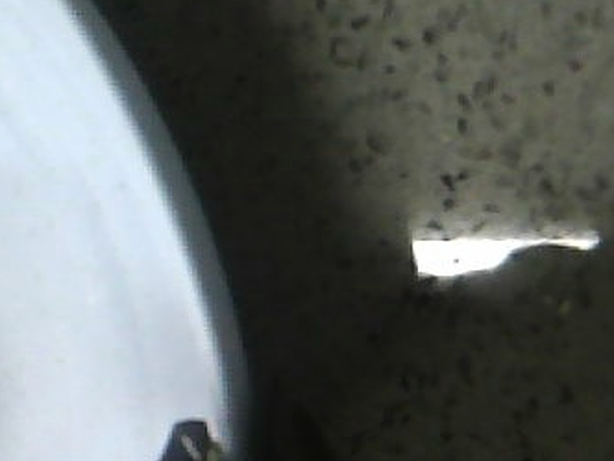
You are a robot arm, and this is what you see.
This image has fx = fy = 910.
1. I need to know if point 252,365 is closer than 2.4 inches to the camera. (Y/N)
N
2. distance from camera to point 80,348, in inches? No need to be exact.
about 6 inches
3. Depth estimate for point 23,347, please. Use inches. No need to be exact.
about 6 inches
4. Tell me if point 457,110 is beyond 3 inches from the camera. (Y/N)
Y
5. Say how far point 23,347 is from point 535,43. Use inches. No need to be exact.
about 4 inches
